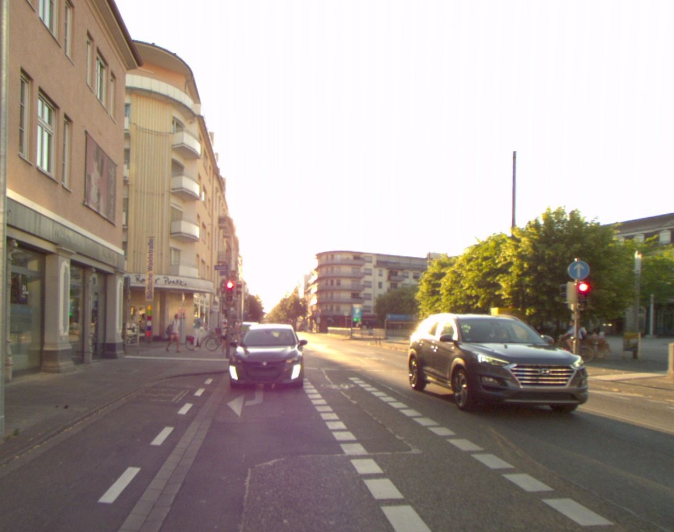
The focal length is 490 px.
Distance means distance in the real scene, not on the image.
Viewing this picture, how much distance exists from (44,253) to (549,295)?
22286mm

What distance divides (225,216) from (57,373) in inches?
1771

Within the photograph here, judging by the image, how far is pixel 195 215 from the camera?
36.3m

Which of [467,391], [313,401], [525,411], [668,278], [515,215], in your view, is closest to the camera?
[467,391]

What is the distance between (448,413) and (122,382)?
7.58 meters

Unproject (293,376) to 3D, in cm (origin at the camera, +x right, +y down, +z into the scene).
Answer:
(-107, 258, 1116)

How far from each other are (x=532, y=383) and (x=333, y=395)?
13.8ft

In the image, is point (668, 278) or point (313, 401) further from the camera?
point (668, 278)

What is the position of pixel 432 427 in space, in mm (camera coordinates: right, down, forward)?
(1406, 2478, 7530)

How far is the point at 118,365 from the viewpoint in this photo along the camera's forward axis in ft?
48.5

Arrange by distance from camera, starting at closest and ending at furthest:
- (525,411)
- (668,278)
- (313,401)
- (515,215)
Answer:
(525,411), (313,401), (515,215), (668,278)

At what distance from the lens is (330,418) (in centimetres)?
810

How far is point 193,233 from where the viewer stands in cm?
3438

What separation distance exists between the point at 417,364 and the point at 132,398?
19.6 feet

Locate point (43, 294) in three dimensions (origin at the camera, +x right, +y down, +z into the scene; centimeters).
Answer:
(-734, 69, 1131)

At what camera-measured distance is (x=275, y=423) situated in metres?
7.69

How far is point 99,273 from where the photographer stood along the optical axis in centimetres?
1523

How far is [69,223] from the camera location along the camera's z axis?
1252 cm

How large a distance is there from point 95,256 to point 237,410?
27.2 ft

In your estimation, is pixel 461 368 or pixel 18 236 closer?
pixel 461 368

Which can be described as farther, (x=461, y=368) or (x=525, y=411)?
(x=525, y=411)

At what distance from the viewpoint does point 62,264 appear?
39.0 ft

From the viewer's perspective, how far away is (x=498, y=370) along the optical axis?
7.94 metres
